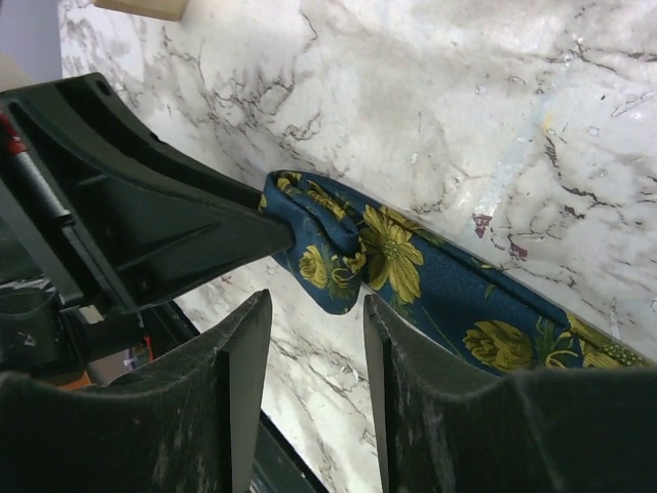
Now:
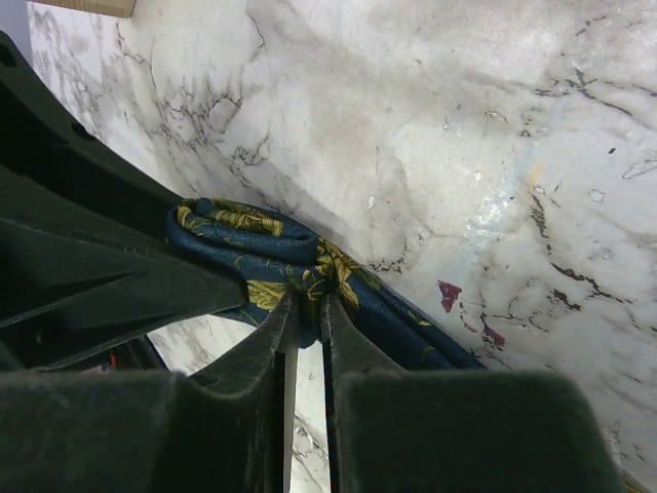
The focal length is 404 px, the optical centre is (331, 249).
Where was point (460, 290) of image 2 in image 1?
[490, 218]
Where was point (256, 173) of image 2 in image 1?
[306, 145]
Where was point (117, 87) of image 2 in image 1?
[161, 84]
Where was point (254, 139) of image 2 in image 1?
[305, 117]
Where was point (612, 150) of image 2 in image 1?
[603, 97]
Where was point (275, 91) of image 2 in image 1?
[327, 75]
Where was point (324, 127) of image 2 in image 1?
[372, 101]
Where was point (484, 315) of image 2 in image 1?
[510, 235]
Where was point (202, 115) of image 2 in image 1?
[253, 101]
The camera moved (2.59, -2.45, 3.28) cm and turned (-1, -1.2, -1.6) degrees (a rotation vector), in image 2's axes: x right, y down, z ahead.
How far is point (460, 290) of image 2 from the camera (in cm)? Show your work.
Same point in image 1: (490, 218)
Lens distortion: small
With the camera's turn undone = (490, 218) rotated by (1, 1.2, 1.6) degrees = (501, 215)
Disparity in y = 215 - 290 = -75 px
Pixels from centre = 215 - 249 = -34 px
Depth = (focal length · move down - pixels from centre · move ahead) / disparity = (404 · (-2.45) - (-34) · 3.28) / (-75) = (-989.8 - (-111.52)) / (-75) = -878.28 / (-75) = 11.7 cm
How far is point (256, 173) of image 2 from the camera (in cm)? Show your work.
Same point in image 1: (306, 145)
Lens distortion: small
With the camera's turn undone = (306, 145) rotated by (1, 1.2, 1.6) degrees = (317, 137)
Disparity in x = 317 - 256 = 61 px
Pixels from centre = 317 - 331 = -14 px
Depth = (focal length · move right - pixels from centre · move ahead) / disparity = (404 · 2.59 - (-14) · 3.28) / 61 = (1046.36 - (-45.92)) / 61 = 1092.28 / 61 = 17.9 cm
